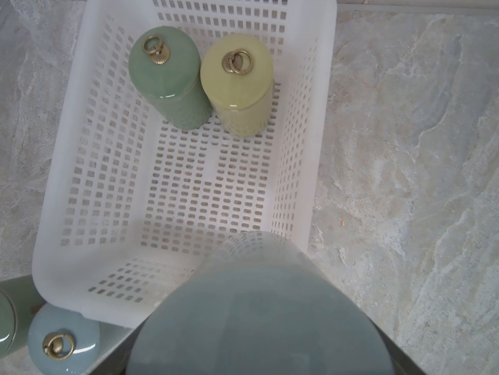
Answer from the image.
In this view, are the fingertips located to the right of the green canister located at (163, 64)?
A. No B. Yes
Answer: B. Yes
The blue canister located at (64, 336) stays put; if you carried the yellow canister located at (236, 68) there, would you move it right or left across the image?
A. left B. right
Answer: A. left
Estimate from the photo: is the white basket located at (153, 189) within 440 millimetres of the gripper's fingertips in a straight line?
A. No B. Yes
Answer: B. Yes
Assuming the white basket located at (153, 189) stays put, should the blue canister located at (64, 336) be carried down or up in the picture to reach it?
A. up B. down
Answer: A. up
Assess: does a 40 millimetres forward motion of the gripper take the fingertips past the blue canister located at (64, 336)?
A. No B. Yes
Answer: A. No
